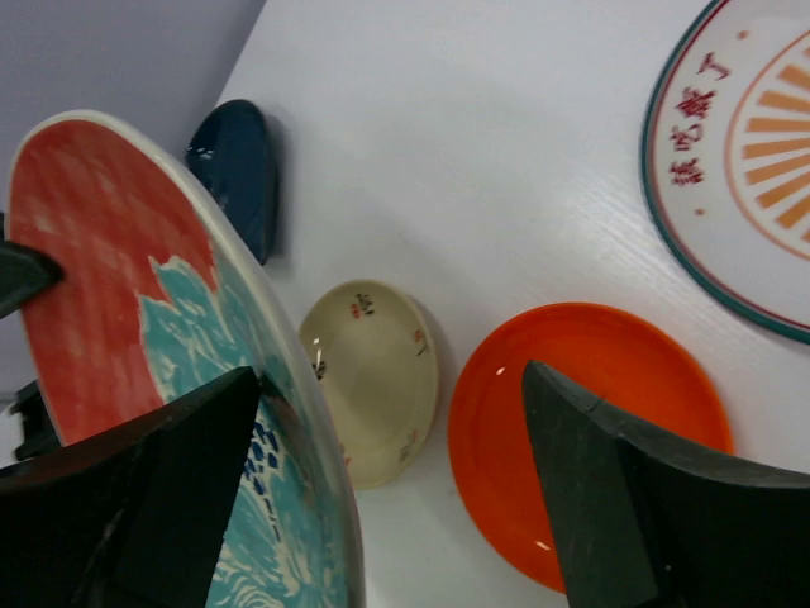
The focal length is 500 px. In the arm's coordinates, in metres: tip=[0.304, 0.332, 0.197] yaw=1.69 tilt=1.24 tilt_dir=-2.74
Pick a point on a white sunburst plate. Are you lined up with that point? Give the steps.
White sunburst plate: pixel (727, 126)
Going straight down, the gripper lands at: (389, 372)
Gap right in the image ~ 0.087 m
Gap up in the image ~ 0.129 m
Image right, in the arm's axes = (cos(yaw), sin(yaw)) = (cos(1.69), sin(1.69)) = (-0.119, 0.993)
Image up, in the arm's axes = (-sin(yaw), cos(yaw)) = (-0.993, -0.119)
Move = gap right * image right + gap up * image up = 0.087 * (-0.119, 0.993) + 0.129 * (-0.993, -0.119) = (-0.138, 0.071) m
Goal = tip + move = (0.304, 0.332) + (-0.138, 0.071) = (0.166, 0.403) m
Distance to move = sqrt((-0.138)**2 + 0.071**2) = 0.155 m
Lined up (within 0.02 m)? 0.155 >= 0.02, so no
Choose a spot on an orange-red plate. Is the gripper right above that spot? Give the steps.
Orange-red plate: pixel (603, 347)
Going straight down, the gripper lands at: (389, 372)
Gap right in the image ~ 0.013 m
Gap up in the image ~ 0.028 m
Image right, in the arm's axes = (cos(yaw), sin(yaw)) = (cos(1.69), sin(1.69)) = (-0.119, 0.993)
Image up, in the arm's axes = (-sin(yaw), cos(yaw)) = (-0.993, -0.119)
Move = gap right * image right + gap up * image up = 0.013 * (-0.119, 0.993) + 0.028 * (-0.993, -0.119) = (-0.029, 0.010) m
Goal = tip + move = (0.304, 0.332) + (-0.029, 0.010) = (0.275, 0.342) m
Distance to move = sqrt((-0.029)**2 + 0.010**2) = 0.031 m
Lined up (within 0.02 m)? 0.031 >= 0.02, so no
